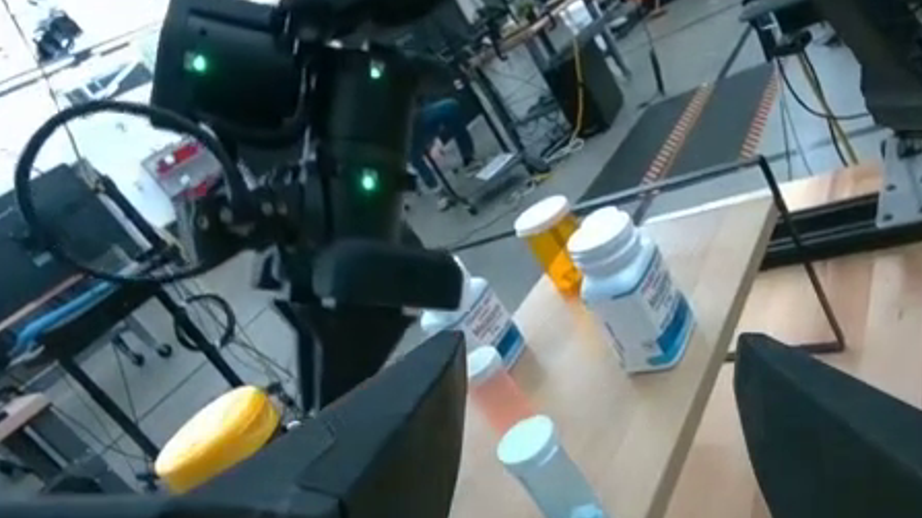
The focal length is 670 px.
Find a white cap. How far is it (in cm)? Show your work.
Location: (543, 215)
Opposite edges: (513, 230), (569, 202)
Size in pixels = sqrt((569 - 513)**2 + (230 - 202)**2) = 63 px
True size ~ 4.6 cm
Depth = focal length * true size / size in pixels = 670 * 4.6 / 63 = 48.9 cm
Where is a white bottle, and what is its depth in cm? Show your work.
Location: (634, 298)
Opposite edges: (589, 218), (671, 365)
Size in pixels = sqrt((671 - 589)**2 + (365 - 218)**2) = 168 px
True size ~ 9.3 cm
Depth = focal length * true size / size in pixels = 670 * 9.3 / 168 = 37.1 cm
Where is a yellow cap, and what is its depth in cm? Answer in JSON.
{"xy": [232, 426], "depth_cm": 25.2}
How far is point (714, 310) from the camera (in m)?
0.398
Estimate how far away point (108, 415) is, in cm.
315.4
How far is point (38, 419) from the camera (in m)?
2.500
